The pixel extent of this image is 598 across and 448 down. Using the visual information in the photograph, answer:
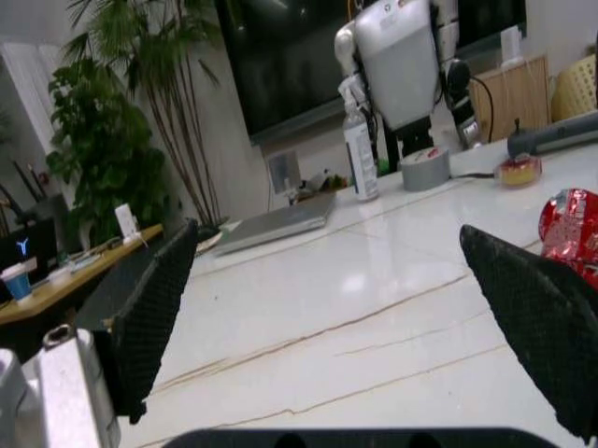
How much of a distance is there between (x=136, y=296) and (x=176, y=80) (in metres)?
2.762

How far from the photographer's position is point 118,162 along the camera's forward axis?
252.9 cm

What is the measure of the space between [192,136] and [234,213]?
0.655m

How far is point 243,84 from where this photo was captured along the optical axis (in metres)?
2.431

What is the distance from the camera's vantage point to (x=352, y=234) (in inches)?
23.22

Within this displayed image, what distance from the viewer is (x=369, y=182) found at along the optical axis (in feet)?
2.316

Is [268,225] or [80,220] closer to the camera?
[268,225]

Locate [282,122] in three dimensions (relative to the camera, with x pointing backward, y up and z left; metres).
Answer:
(-2.430, 0.627, 0.112)

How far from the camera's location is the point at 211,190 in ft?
8.797

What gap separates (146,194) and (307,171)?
4.922 ft

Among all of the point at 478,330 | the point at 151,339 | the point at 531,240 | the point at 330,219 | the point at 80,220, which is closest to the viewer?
the point at 151,339

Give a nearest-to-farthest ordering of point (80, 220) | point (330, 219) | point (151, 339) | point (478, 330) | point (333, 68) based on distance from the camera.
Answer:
1. point (151, 339)
2. point (478, 330)
3. point (330, 219)
4. point (333, 68)
5. point (80, 220)

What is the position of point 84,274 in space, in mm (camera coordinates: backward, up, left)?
(-1396, -168, 988)

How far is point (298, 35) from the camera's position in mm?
2230

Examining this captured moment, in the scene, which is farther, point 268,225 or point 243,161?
point 243,161

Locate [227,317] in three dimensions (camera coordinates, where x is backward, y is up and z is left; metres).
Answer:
(-0.496, -0.112, 0.113)

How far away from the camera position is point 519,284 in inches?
3.53

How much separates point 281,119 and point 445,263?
216.9 cm

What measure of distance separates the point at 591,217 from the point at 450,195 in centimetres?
28.7

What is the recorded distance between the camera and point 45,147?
8.612 ft

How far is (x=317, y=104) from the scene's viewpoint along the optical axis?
233.3 centimetres

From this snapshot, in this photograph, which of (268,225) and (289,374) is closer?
(289,374)

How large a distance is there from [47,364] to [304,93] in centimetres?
241.3
